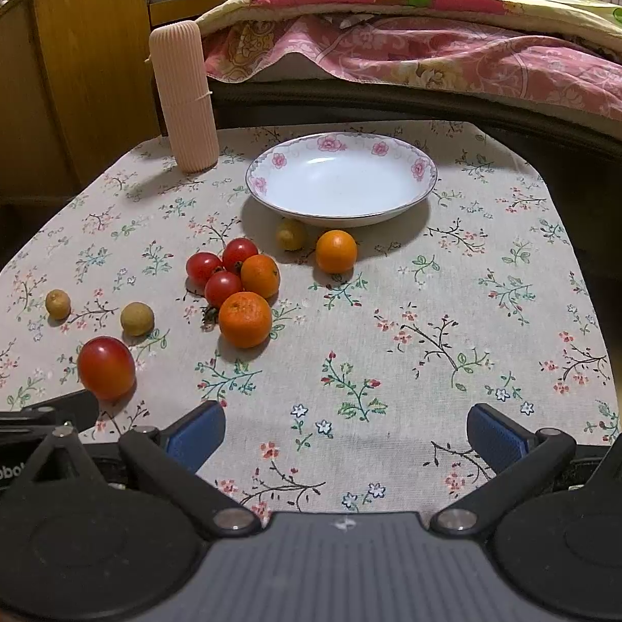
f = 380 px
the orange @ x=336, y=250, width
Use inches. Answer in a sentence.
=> Side to side, the width of the orange @ x=336, y=250 is about 1.3 inches.
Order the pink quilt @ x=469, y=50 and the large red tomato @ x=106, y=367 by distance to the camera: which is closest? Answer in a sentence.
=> Weighing the pink quilt @ x=469, y=50 against the large red tomato @ x=106, y=367 for camera distance, the nearer is the large red tomato.
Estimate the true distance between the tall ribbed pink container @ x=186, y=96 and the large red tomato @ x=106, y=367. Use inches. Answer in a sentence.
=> The estimated distance from the large red tomato @ x=106, y=367 to the tall ribbed pink container @ x=186, y=96 is 12.2 inches.
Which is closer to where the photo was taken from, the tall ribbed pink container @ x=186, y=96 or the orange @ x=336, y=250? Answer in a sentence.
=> Of the orange @ x=336, y=250 and the tall ribbed pink container @ x=186, y=96, the one nearer the lens is the orange.
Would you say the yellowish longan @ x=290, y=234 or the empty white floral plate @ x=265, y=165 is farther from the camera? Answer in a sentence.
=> Measured from the camera, the farther of the yellowish longan @ x=290, y=234 and the empty white floral plate @ x=265, y=165 is the empty white floral plate.
